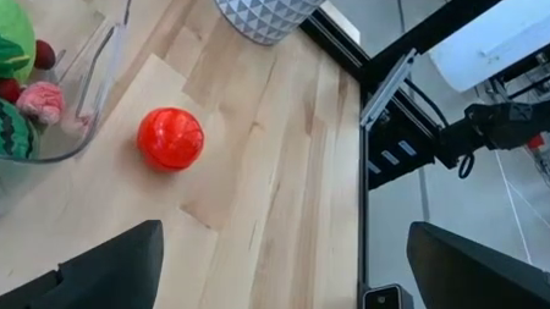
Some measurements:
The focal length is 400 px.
1. If this photo were printed on thin paper, held up to a light and viewed from the back, on which side would the red ball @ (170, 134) be: right or left? Answer in JSON.
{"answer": "right"}
2. Would a gripper entering from the right border of the photo reach the red ball sooner than one entering from the left border? Answer in JSON.
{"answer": "no"}
